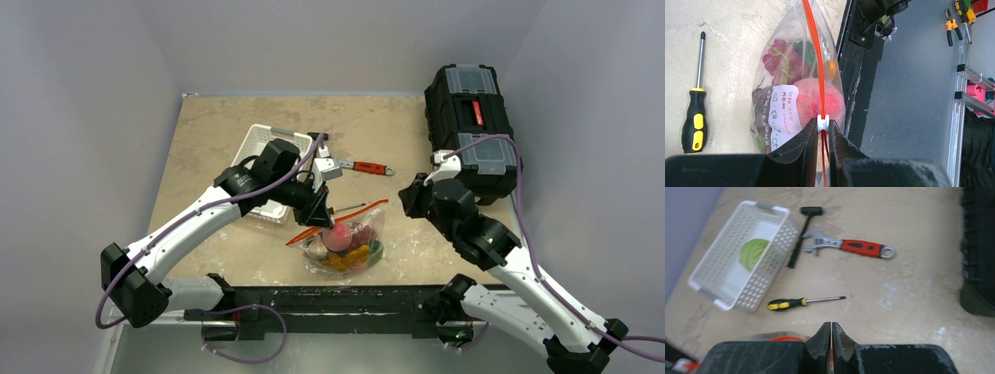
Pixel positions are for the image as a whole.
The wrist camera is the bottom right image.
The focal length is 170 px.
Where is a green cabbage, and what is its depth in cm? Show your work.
Location: (754, 253)
Opposite edges: (743, 265), (759, 238)
Size in the image = √((759 - 743)² + (265 - 238)²) = 31 px
Physical size ≈ 8.3 cm
Distance = focal length · physical size / size in the image = 170 · 8.3 / 31 = 45.5 cm
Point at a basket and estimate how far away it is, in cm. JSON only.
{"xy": [770, 208], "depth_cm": 47.0}
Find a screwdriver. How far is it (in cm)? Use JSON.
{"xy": [797, 302], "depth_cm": 41.0}
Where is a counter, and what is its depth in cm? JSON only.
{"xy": [918, 280], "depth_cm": 35.6}
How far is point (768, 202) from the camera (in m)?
0.62
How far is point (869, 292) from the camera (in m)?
0.38
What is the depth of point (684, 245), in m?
0.66
